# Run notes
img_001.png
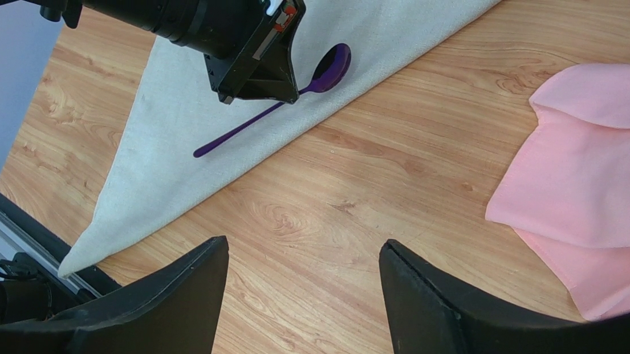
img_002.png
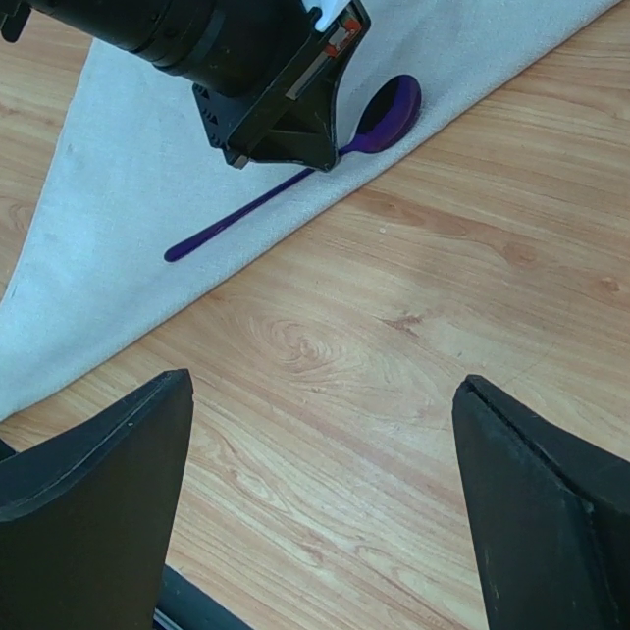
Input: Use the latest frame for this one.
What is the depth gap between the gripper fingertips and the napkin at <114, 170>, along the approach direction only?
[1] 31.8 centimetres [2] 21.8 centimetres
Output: [1] 31.8 centimetres
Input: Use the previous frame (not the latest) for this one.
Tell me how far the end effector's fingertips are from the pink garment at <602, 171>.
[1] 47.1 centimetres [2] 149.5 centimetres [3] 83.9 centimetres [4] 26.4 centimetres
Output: [4] 26.4 centimetres
